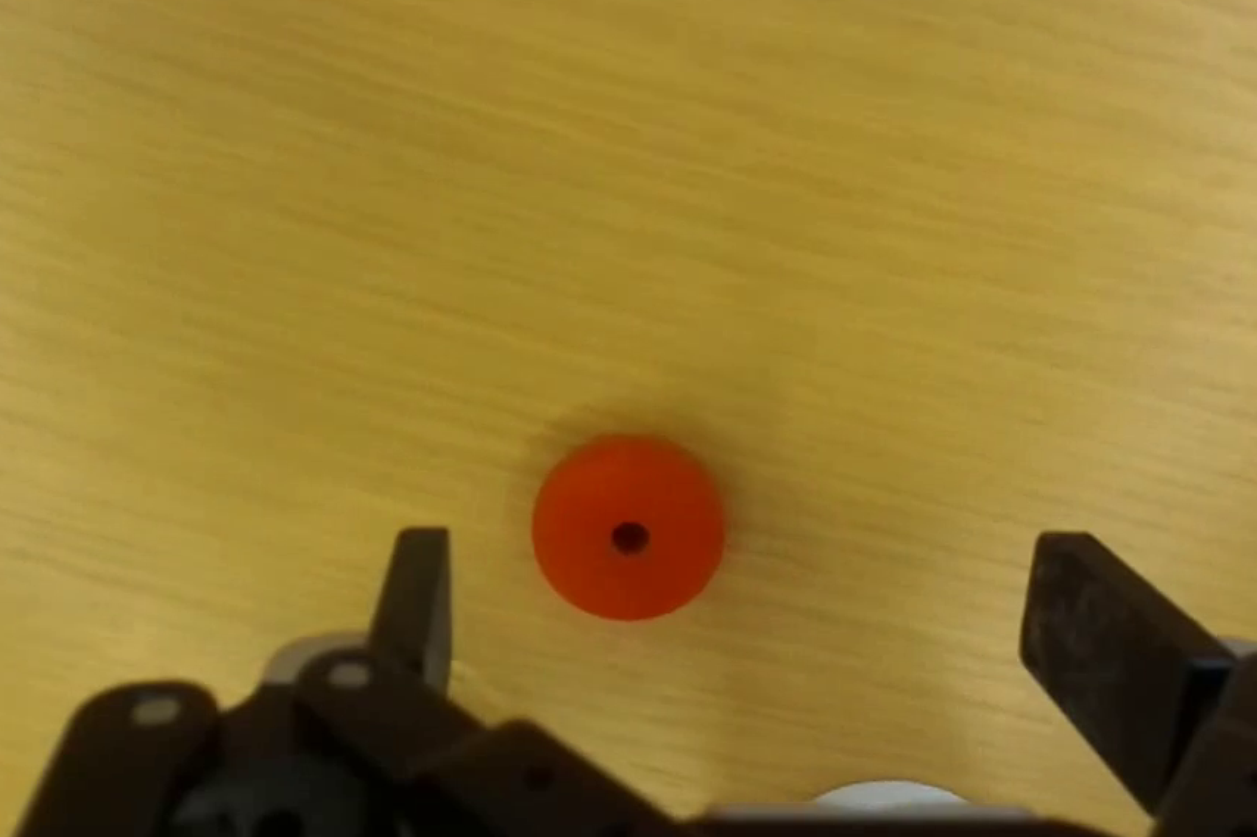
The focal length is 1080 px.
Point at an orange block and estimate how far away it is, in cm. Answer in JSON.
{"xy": [629, 508], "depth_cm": 20.7}
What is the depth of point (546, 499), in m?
0.21
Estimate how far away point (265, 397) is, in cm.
21.3
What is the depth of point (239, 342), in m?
0.21
